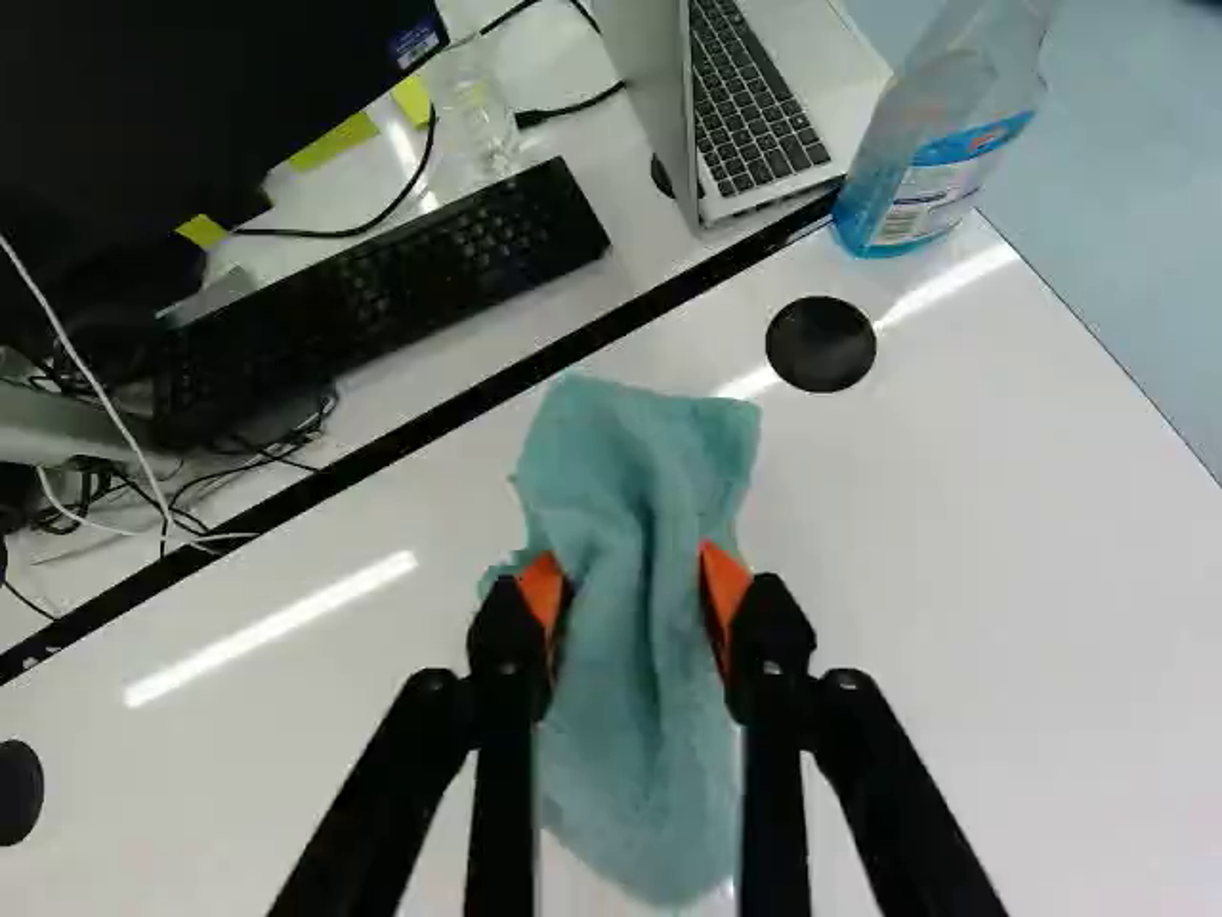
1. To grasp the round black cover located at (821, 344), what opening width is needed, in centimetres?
9.0 centimetres
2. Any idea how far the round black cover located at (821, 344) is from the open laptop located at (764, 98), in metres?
0.245 metres
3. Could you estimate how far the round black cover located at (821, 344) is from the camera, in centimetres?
38.5 centimetres
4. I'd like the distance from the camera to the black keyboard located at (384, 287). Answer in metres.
0.415 metres
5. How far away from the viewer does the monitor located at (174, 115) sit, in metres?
0.266 metres
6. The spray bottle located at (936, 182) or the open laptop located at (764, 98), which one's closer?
the spray bottle
